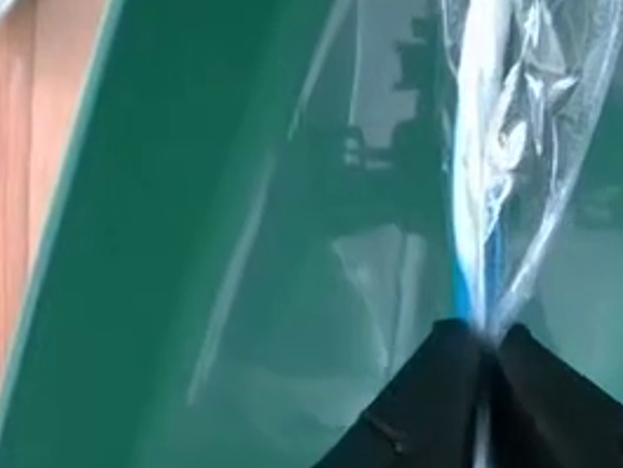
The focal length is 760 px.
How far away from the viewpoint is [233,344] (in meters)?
0.23

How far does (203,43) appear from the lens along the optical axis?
171 millimetres

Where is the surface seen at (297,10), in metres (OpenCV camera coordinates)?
(-0.003, -0.059, 0.202)

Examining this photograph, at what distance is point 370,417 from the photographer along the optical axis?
0.245 feet

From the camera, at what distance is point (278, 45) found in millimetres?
205

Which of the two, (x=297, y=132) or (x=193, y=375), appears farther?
(x=193, y=375)

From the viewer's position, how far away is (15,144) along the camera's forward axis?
233 millimetres

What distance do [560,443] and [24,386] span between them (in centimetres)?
12.8

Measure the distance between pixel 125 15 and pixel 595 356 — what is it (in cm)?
15.6

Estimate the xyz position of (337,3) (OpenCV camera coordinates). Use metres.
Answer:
(0.007, -0.062, 0.204)

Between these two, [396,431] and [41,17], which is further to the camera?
[41,17]

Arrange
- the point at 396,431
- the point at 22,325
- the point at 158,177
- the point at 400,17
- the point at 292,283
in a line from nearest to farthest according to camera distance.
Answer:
the point at 396,431 < the point at 22,325 < the point at 158,177 < the point at 400,17 < the point at 292,283

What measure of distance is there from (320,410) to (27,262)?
0.10m

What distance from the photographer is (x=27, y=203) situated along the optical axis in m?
0.24

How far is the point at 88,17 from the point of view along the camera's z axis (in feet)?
0.72

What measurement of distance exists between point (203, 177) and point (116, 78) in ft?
0.20

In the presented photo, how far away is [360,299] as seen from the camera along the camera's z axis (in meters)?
0.22
